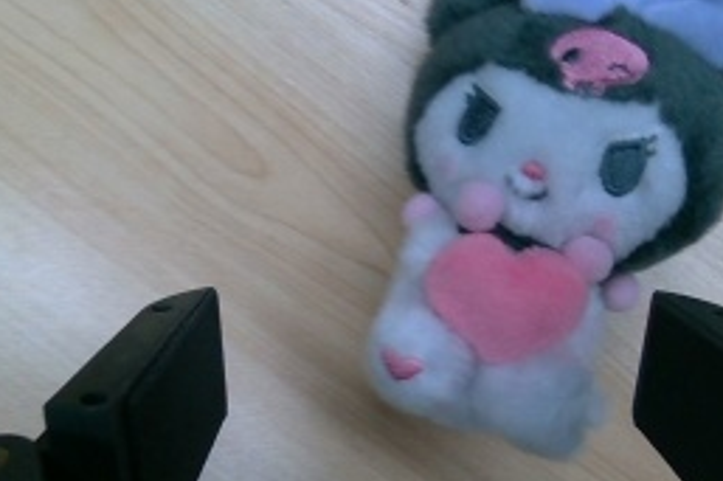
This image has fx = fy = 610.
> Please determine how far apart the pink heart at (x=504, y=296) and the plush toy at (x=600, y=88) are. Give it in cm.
4.6
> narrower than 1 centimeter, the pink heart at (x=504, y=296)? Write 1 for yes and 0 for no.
0
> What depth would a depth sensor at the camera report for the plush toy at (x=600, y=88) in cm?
12.2
